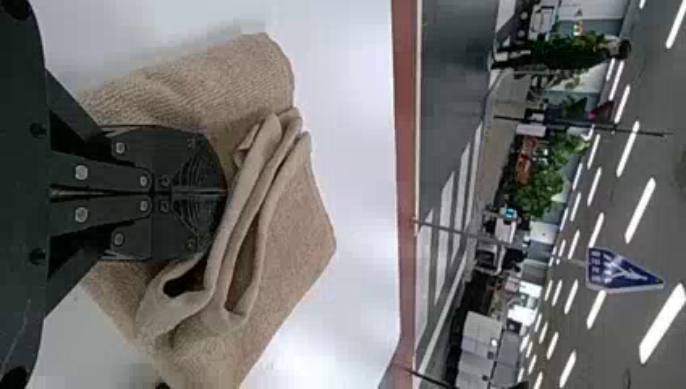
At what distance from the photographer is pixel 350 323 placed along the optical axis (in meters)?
0.547

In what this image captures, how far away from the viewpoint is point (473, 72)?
486.0 cm

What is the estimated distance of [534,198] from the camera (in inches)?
387.79

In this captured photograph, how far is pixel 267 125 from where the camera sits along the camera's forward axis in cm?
27.5

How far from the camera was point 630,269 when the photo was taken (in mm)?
2761

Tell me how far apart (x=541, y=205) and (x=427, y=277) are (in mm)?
6725

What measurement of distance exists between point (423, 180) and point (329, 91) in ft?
11.783

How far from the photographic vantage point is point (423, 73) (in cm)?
317.8

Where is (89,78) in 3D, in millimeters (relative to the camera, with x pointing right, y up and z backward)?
(-137, 62, -188)

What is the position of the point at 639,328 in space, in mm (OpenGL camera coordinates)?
(4032, -1837, -4716)

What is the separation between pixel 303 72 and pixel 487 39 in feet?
19.512

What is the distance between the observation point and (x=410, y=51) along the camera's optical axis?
9.267ft

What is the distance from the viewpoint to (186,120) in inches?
9.30

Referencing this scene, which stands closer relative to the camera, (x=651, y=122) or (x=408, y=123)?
(x=408, y=123)

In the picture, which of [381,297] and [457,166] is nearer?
[381,297]

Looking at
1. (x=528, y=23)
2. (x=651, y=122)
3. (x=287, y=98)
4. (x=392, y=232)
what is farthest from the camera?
(x=528, y=23)

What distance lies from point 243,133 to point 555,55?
9179 mm

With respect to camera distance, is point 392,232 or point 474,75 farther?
point 474,75

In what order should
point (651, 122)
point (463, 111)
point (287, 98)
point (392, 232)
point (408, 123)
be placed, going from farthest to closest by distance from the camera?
point (651, 122) > point (463, 111) > point (408, 123) > point (392, 232) > point (287, 98)

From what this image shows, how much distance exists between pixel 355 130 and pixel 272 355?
27.6 cm

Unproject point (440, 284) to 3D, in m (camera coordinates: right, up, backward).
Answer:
(1.625, -1.521, -5.823)

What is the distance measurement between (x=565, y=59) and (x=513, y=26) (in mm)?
1346

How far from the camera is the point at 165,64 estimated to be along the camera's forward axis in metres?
0.218
